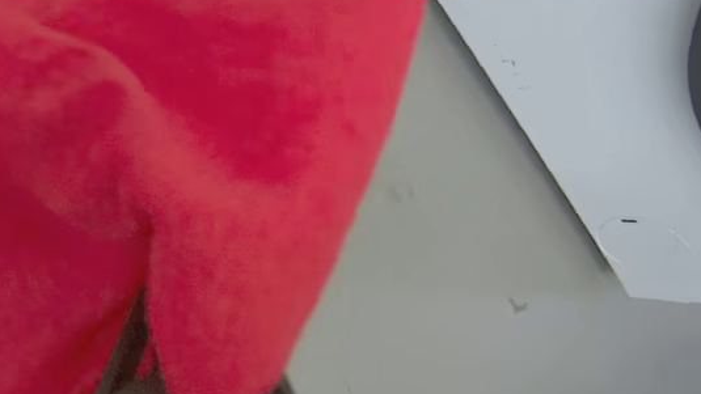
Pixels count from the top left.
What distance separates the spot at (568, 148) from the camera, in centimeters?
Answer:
100.7 centimeters
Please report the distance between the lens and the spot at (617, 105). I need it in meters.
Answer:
0.963 meters
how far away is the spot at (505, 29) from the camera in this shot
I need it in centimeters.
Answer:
97.0 centimeters
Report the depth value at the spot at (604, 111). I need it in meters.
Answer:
0.980 meters
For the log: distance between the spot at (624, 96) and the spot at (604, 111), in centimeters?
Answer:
3.6 centimeters
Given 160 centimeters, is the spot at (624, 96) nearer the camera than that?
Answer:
Yes
